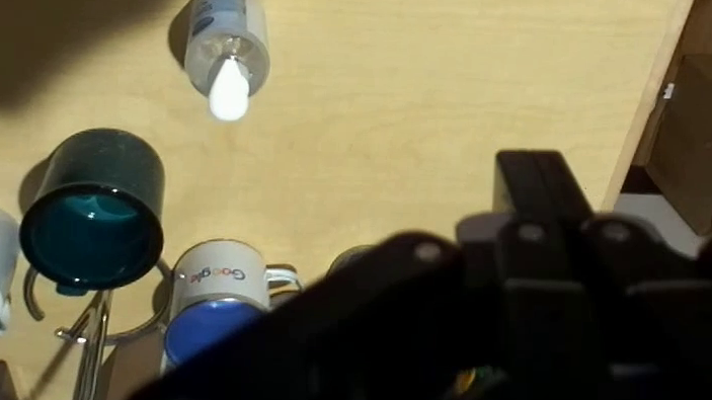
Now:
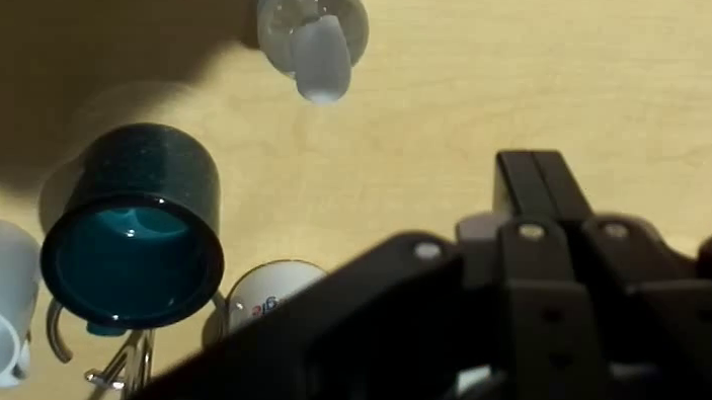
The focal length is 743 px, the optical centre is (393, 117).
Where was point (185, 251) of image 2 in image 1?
[135, 230]
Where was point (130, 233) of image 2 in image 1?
[91, 215]
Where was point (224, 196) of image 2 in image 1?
[168, 187]
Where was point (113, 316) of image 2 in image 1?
[76, 279]
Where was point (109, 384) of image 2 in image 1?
[75, 339]
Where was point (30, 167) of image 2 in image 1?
[11, 162]
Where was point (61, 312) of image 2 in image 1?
[36, 278]
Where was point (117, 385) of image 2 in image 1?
[81, 340]
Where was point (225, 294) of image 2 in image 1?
[171, 266]
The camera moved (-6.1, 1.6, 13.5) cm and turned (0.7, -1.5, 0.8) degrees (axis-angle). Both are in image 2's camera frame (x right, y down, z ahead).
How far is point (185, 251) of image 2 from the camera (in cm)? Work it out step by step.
Same point in image 1: (135, 230)
Lens distortion: small
Corrected for the turn = (135, 230) rotated by (-0.7, 1.5, -0.8) degrees = (158, 242)
Disparity in x = 158 - 185 = -27 px
Pixels from centre = 158 - 393 = -235 px
Depth = (focal length * move right - pixels from centre * move ahead) / disparity = (743 * (-6.1) - (-235) * 13.5) / (-27) = (-4532.3 - (-3172.5)) / (-27) = -1359.8 / (-27) = 50.4 cm
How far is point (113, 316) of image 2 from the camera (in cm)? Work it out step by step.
Same point in image 1: (76, 279)
Lens distortion: small
Corrected for the turn = (76, 279) rotated by (-0.7, 1.5, -0.8) degrees = (100, 291)
Disparity in y = 291 - 316 = -25 px
Pixels from centre = 291 - 117 = 174 px
Depth = (focal length * move down - pixels from centre * move ahead) / disparity = (743 * 1.6 - 174 * 13.5) / (-25) = (1188.8 - 2349) / (-25) = -1160.2 / (-25) = 46.4 cm
